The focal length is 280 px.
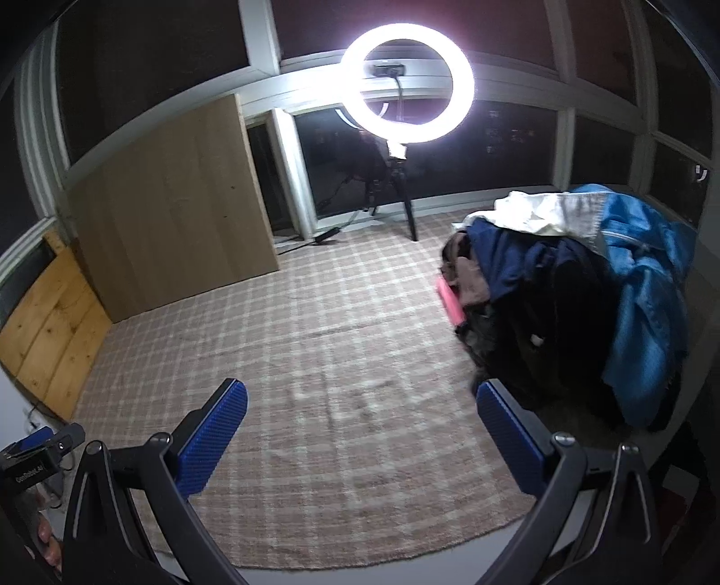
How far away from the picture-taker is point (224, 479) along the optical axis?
0.876 ft

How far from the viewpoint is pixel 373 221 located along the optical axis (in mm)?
715

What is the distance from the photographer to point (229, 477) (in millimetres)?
270

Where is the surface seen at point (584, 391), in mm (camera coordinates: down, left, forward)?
(122, -296, 261)

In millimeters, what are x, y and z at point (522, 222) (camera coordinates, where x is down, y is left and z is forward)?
(-100, -216, 312)

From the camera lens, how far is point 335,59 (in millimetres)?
447

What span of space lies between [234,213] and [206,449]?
58.1 centimetres

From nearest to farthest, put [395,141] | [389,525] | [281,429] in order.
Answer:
1. [389,525]
2. [281,429]
3. [395,141]

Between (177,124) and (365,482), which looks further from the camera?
(177,124)

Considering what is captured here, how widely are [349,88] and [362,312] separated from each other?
453mm

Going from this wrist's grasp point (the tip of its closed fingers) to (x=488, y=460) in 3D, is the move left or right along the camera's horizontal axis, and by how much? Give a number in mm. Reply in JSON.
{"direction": "right", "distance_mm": 145}

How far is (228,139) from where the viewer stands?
18.41 inches

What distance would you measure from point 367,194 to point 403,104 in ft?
0.924

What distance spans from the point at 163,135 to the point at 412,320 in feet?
2.149

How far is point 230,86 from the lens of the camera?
417mm

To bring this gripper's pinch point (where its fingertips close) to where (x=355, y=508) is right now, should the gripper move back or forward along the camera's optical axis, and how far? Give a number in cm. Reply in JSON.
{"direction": "forward", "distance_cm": 10.6}

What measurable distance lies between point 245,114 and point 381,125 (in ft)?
0.975

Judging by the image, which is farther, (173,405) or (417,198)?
(417,198)

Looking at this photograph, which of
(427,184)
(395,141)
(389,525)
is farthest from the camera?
(427,184)

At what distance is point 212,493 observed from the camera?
0.251 metres

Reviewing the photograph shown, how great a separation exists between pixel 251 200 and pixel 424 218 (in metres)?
0.427

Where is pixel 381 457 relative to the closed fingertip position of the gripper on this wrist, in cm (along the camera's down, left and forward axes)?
(14.4, -2.4, 15.0)

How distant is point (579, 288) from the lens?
0.222m

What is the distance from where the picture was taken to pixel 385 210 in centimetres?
72.2

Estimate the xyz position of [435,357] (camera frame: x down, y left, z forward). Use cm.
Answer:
(8.2, -10.6, 37.3)

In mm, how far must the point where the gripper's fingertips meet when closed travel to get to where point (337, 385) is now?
248
